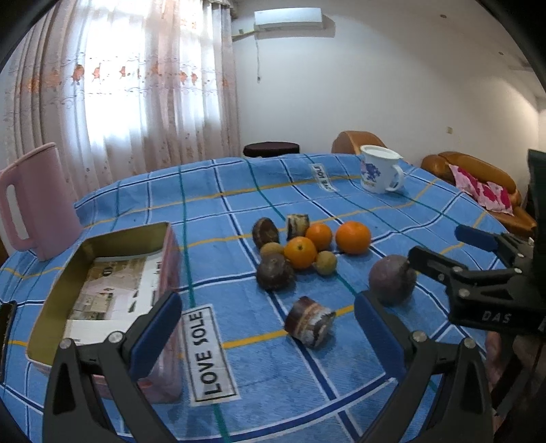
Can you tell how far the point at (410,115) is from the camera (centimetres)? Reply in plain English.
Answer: Seen from the camera, the point at (410,115) lies at a depth of 185.7 cm.
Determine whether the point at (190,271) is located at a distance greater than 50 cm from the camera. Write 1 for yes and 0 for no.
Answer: 0
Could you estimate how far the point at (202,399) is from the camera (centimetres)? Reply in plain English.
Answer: The point at (202,399) is at a depth of 10.9 cm.
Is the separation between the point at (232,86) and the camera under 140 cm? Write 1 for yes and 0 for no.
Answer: 0
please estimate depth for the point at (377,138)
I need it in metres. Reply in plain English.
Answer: The distance between the lens and the point at (377,138) is 1.295 m.
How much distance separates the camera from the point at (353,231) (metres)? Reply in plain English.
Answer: The distance from the camera to the point at (353,231) is 0.240 m.
